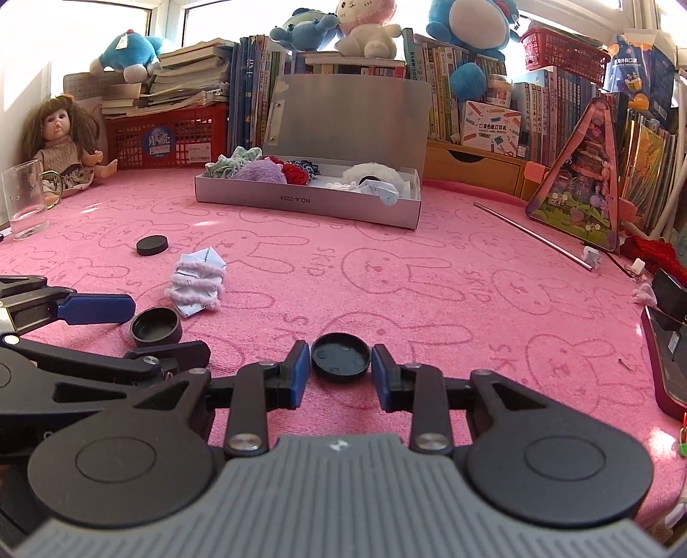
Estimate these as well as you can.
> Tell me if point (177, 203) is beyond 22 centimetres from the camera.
yes
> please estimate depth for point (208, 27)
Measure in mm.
It's 695 millimetres away.
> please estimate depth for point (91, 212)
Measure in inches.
That's 14 inches.
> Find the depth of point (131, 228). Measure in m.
0.32 metres, roughly.
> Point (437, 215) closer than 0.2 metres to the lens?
no
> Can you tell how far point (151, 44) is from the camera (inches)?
I'd say 21 inches.
